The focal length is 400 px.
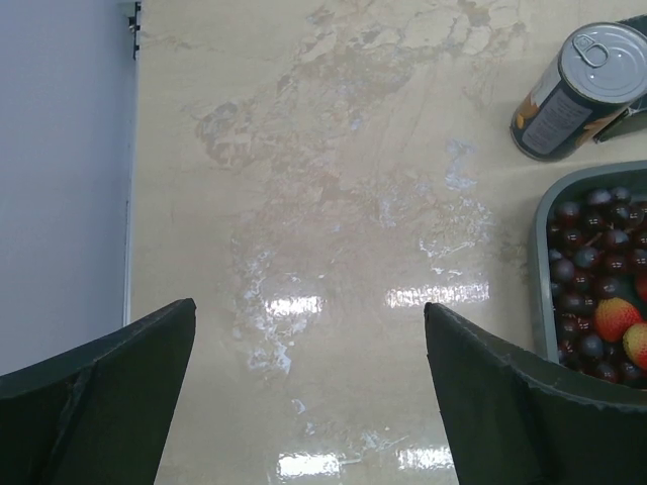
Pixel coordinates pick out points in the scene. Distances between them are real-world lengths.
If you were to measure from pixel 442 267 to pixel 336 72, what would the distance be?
0.812 feet

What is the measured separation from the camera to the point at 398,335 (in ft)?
1.235

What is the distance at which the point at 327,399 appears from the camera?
36.7 cm

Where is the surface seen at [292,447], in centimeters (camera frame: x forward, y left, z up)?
(36.0, 3.4, -18.5)

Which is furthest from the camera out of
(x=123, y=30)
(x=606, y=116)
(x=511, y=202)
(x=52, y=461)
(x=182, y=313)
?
(x=123, y=30)

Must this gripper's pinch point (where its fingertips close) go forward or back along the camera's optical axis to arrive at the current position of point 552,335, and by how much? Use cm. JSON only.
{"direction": "forward", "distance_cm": 16.0}

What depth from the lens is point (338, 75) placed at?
0.443 metres

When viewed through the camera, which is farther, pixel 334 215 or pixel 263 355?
pixel 334 215

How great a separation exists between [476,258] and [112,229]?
379 mm

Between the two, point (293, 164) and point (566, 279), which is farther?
point (293, 164)

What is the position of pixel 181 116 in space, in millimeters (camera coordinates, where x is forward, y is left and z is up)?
(443, 168, 146)

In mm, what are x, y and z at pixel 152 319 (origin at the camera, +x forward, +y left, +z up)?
(117, 53, -22)

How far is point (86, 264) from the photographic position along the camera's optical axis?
1.229 feet

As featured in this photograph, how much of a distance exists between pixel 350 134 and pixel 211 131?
15.4 centimetres

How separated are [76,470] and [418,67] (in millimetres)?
462

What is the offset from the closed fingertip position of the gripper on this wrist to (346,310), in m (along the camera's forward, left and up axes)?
(0.236, -0.024, -0.039)

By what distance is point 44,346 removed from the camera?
1.049ft

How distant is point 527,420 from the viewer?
0.073 metres

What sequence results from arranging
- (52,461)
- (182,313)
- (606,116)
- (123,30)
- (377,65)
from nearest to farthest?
(52,461) < (182,313) < (606,116) < (377,65) < (123,30)

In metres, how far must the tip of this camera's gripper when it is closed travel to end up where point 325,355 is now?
0.242

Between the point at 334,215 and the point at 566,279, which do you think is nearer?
the point at 566,279

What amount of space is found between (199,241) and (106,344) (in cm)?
32.2

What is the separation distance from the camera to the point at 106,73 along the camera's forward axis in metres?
0.446

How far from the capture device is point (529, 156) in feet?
1.336

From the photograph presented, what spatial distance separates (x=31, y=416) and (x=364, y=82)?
439 mm

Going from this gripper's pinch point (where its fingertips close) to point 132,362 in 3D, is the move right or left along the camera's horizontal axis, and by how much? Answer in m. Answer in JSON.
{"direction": "left", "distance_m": 0.042}

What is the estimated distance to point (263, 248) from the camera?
404 millimetres
